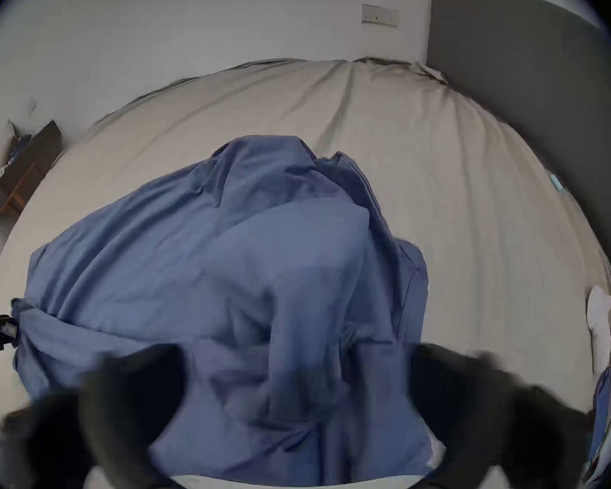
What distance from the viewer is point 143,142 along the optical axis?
36.2 centimetres

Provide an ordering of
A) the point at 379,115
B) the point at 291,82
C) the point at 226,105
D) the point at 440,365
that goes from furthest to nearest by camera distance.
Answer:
the point at 291,82 > the point at 226,105 > the point at 379,115 > the point at 440,365

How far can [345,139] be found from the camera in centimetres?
28.2

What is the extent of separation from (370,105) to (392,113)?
5.1cm

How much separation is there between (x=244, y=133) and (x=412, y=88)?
0.514 metres

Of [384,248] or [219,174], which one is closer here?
[384,248]

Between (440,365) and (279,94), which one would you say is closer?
(440,365)

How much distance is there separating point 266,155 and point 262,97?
35.0cm

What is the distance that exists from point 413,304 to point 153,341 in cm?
20.9

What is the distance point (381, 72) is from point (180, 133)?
0.687 metres

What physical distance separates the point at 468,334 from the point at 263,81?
2.341 feet

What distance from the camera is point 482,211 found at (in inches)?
7.99

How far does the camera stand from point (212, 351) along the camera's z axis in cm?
16.3

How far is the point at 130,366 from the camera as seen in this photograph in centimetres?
6.1

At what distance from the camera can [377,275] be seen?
145mm

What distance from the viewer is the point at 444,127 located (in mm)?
318

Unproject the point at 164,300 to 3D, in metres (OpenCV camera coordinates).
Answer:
(-0.125, 0.049, 0.160)

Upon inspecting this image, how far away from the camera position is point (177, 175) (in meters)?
0.253

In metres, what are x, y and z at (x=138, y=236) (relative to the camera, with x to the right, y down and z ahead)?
(-0.199, -0.011, 0.205)

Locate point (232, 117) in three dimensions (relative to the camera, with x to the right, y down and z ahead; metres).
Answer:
(-0.140, -0.249, 0.358)

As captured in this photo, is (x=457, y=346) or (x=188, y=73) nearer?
(x=457, y=346)

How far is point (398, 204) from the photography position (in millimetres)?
209

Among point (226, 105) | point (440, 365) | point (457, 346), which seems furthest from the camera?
point (226, 105)
